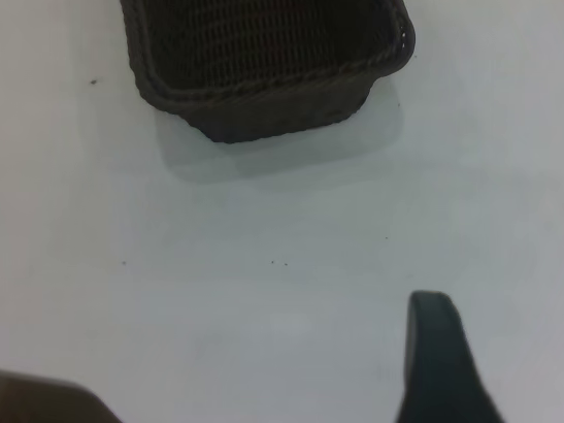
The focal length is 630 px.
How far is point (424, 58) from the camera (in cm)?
55.0
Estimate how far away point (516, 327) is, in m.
0.433
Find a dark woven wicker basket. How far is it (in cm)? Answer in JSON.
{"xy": [263, 30], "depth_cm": 55.0}
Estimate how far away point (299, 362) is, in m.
0.417
